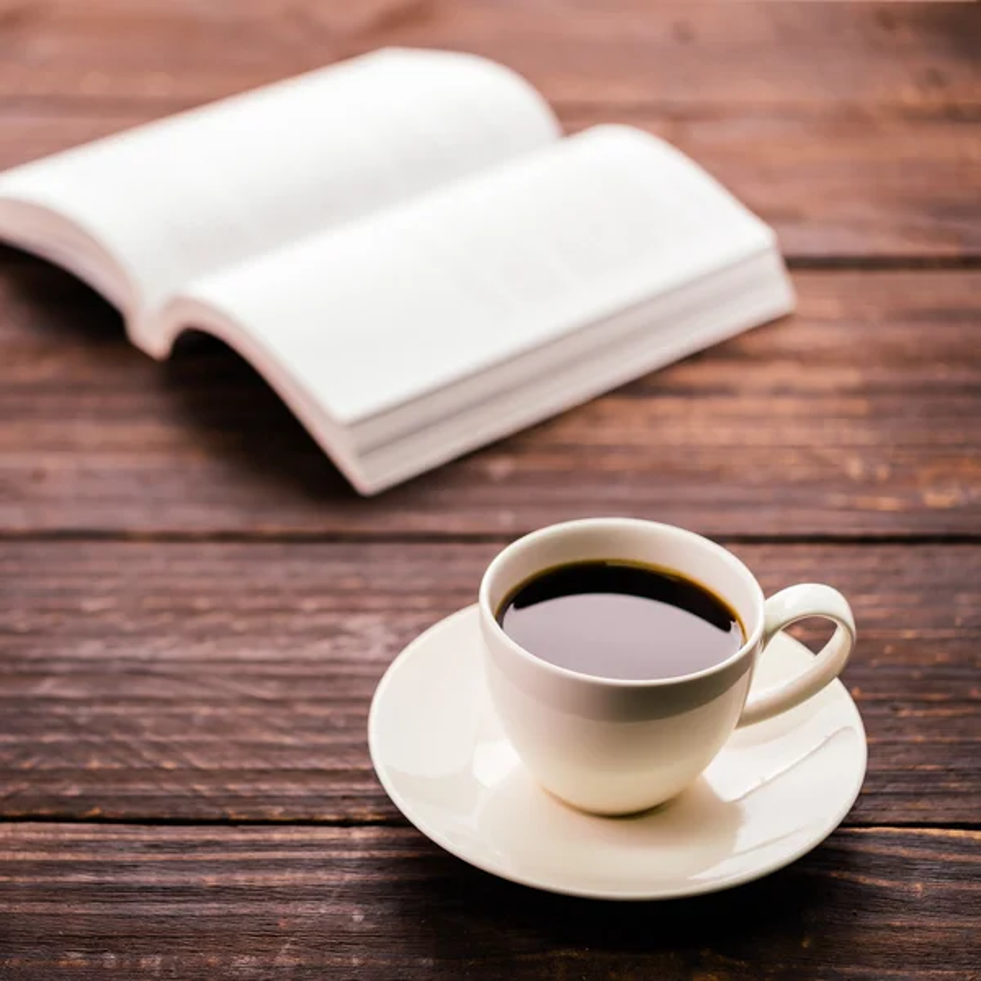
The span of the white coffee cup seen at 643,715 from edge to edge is 0.080 meters.
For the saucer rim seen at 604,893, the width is 0.130 meters.
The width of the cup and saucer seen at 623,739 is 0.143 meters.
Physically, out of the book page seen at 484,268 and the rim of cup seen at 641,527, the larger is the book page.
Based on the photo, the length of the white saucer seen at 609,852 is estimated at 0.139 meters.
